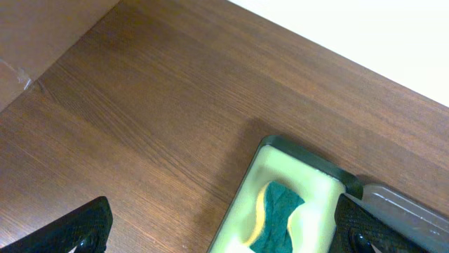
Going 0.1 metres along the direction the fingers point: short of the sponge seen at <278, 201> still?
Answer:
yep
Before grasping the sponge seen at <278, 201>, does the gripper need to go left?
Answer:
nope
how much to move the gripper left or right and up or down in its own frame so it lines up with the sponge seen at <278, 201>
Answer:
right: 0.087 metres, down: 0.199 metres
